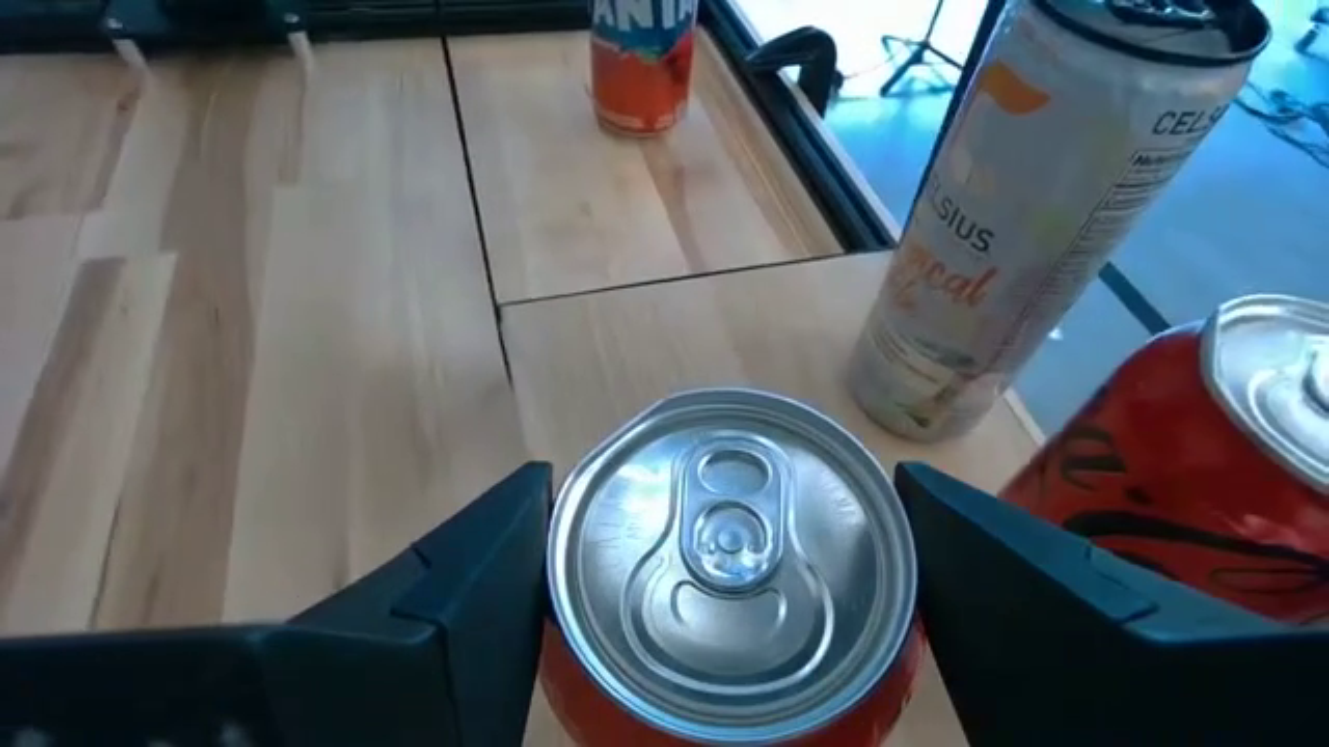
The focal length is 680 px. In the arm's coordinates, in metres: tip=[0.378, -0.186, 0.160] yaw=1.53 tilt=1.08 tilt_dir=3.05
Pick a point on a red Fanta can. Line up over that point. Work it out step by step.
Red Fanta can: pixel (626, 84)
Where the gripper would land: (741, 490)
Error right in the image ~ -0.033 m
Error up in the image ~ 0.360 m
Image right, in the arm's axes = (cos(yaw), sin(yaw)) = (cos(1.53), sin(1.53)) = (0.041, 0.999)
Image up, in the arm's axes = (-sin(yaw), cos(yaw)) = (-0.999, 0.041)
Move = error right * image right + error up * image up = -0.033 * (0.041, 0.999) + 0.360 * (-0.999, 0.041) = (-0.361, -0.018) m
New position = tip + move = (0.378, -0.186) + (-0.361, -0.018) = (0.017, -0.204) m
Distance to move = sqrt((-0.361)**2 + (-0.018)**2) = 0.361 m
Lined up to begin with (within 0.02 m)? 0.361 >= 0.02, so no
